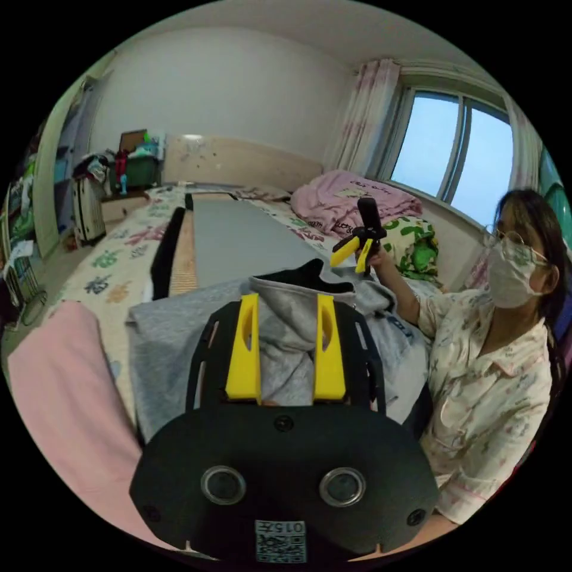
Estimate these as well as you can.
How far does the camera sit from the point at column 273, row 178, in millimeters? 2354
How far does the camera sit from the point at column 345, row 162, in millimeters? 1965
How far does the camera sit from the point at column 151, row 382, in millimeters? 202
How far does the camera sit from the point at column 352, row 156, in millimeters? 1854
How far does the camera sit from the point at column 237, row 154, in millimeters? 1927
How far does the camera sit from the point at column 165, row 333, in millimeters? 253
